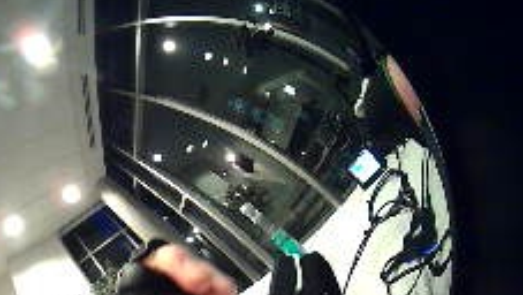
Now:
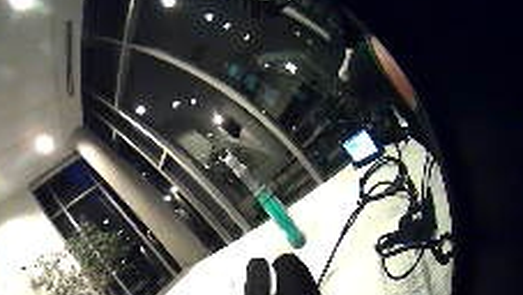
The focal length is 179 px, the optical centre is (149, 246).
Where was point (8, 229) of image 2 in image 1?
[36, 271]
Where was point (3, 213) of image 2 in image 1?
[32, 256]
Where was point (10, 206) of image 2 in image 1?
[39, 250]
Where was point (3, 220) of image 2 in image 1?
[32, 262]
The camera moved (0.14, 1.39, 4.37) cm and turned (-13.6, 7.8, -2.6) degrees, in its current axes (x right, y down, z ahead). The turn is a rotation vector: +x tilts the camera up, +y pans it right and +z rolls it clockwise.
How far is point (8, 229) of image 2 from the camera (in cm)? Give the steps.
Match in image 1: (36, 271)
Lens distortion: too large to triangulate
Depth ~ 327.2 cm
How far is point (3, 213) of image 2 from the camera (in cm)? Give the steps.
Match in image 1: (32, 256)
Lens distortion: too large to triangulate
Depth ~ 333.4 cm
